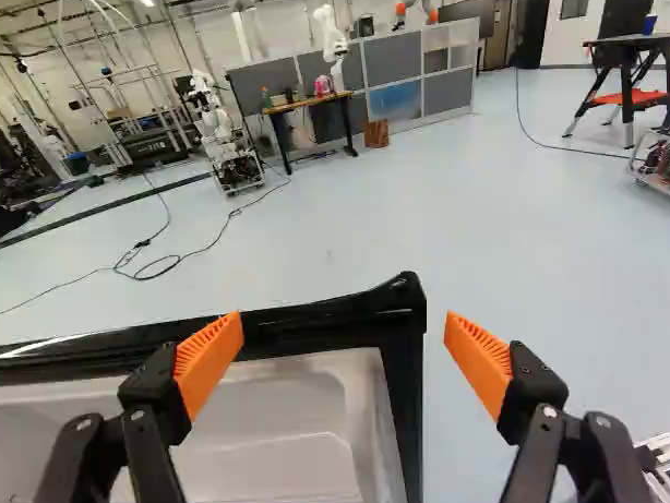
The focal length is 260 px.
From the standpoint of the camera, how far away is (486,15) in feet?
23.59

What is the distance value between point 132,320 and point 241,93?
2.86m

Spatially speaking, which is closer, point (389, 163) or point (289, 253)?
point (289, 253)

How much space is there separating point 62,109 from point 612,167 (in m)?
10.44

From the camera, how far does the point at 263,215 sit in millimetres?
2466

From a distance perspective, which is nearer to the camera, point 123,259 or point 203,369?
point 203,369

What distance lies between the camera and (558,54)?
6.46 meters

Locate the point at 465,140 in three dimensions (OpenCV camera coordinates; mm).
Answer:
(1588, -1349, 3123)

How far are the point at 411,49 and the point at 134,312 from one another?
13.875 ft

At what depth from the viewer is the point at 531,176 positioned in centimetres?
205.5

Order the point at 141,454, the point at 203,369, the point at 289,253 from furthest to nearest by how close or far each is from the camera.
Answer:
the point at 289,253 → the point at 203,369 → the point at 141,454

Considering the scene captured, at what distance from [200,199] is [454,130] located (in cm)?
346.5

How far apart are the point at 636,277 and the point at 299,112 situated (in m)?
3.54

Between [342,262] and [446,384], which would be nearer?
[446,384]

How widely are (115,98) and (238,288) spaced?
660.2cm

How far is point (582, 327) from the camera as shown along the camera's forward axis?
938 millimetres

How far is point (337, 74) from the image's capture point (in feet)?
9.53

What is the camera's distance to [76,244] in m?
2.79

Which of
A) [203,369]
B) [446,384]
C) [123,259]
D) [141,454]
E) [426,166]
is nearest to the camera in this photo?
[141,454]

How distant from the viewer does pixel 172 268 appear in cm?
196.7

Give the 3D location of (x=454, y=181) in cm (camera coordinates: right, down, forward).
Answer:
(104.3, -60.5, 223.6)

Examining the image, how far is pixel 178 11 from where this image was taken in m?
6.13

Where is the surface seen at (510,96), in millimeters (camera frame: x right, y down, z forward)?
(3280, -2899, 4753)
